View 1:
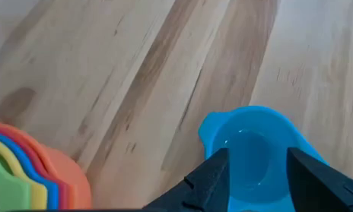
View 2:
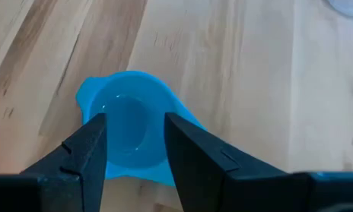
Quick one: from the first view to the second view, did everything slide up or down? up
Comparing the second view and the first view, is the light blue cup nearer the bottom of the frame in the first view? yes
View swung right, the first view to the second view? yes
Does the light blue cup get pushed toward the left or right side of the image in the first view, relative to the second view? right
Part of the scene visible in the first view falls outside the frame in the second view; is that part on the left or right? left
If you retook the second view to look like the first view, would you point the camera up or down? up
